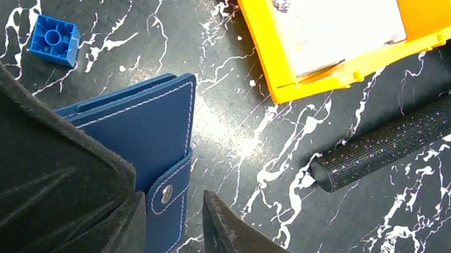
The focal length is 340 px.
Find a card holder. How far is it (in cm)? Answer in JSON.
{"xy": [142, 121], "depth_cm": 13.1}
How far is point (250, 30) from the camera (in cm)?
33.0
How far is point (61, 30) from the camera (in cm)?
30.2
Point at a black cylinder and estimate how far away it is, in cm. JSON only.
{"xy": [378, 149], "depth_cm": 35.0}
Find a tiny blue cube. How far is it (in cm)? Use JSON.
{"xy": [55, 43], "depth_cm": 30.5}
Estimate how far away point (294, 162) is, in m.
0.377
